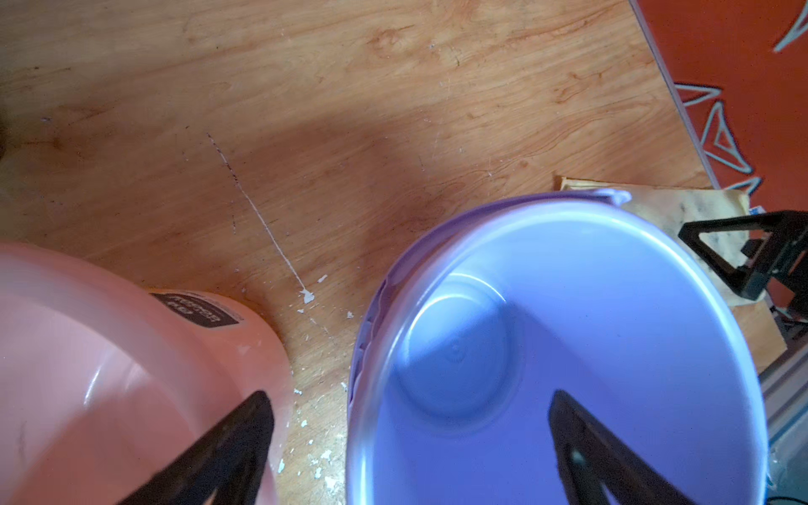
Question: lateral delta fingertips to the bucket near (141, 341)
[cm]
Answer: left 9.0

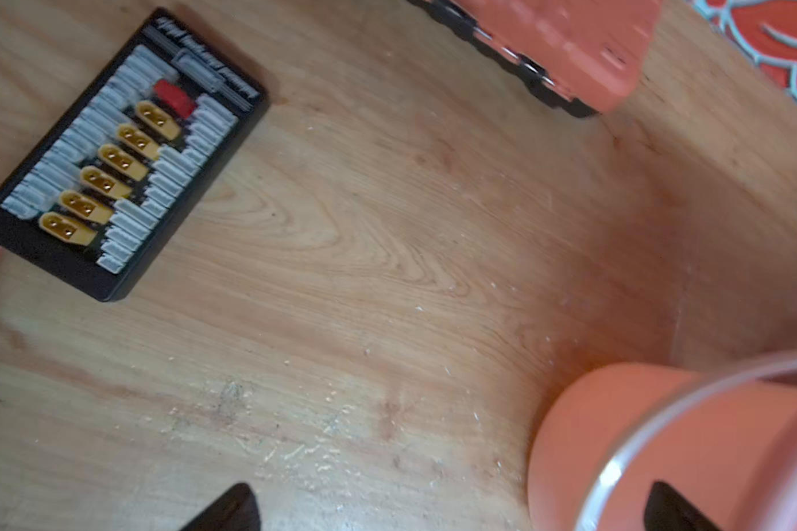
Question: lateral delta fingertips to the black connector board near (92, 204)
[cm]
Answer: left 18.9

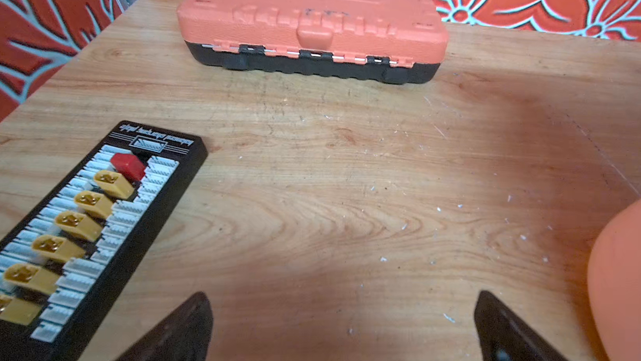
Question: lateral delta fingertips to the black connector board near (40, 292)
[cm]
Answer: left 15.4

